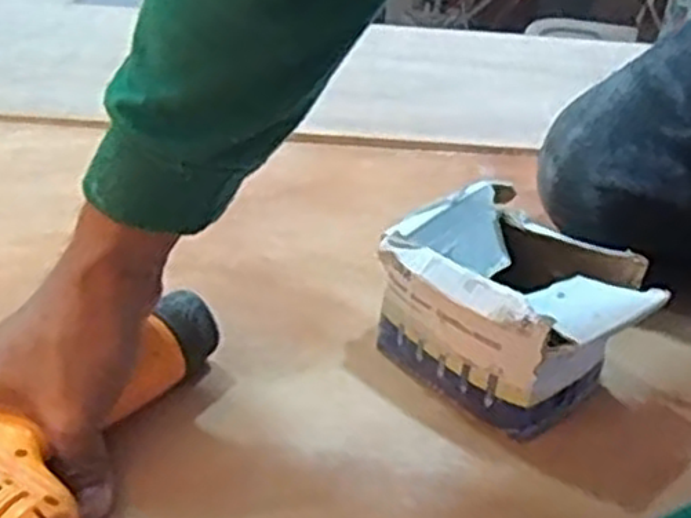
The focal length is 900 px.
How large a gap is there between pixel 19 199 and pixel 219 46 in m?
0.408

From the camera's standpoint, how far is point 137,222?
0.444m

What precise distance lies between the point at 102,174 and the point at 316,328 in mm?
237

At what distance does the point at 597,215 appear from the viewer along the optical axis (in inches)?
23.79

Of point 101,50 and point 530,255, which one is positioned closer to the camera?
point 530,255

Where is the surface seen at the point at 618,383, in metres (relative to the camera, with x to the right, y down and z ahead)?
(0.181, 0.083, 0.591)

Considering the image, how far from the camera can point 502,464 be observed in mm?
534

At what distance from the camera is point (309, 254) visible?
692mm

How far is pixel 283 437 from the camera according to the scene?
1.798ft

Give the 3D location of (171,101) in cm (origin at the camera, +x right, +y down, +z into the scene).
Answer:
(-7.6, -6.9, 39.7)

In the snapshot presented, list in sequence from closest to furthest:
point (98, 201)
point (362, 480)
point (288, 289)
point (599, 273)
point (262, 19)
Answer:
1. point (262, 19)
2. point (98, 201)
3. point (362, 480)
4. point (599, 273)
5. point (288, 289)

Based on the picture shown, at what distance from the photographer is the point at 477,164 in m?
0.802

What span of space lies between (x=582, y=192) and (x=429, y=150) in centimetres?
22.7

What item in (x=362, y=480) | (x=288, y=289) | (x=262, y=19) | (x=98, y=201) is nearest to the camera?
(x=262, y=19)

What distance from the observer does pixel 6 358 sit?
0.482m

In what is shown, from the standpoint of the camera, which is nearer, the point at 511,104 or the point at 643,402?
the point at 643,402

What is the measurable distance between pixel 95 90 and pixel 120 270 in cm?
47.4

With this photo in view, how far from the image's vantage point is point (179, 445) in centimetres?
53.7

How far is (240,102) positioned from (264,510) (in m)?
0.235

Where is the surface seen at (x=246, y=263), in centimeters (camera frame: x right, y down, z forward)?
(-7.3, 0.4, 67.1)

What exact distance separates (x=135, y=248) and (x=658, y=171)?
0.340m

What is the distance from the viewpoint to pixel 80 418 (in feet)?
1.547
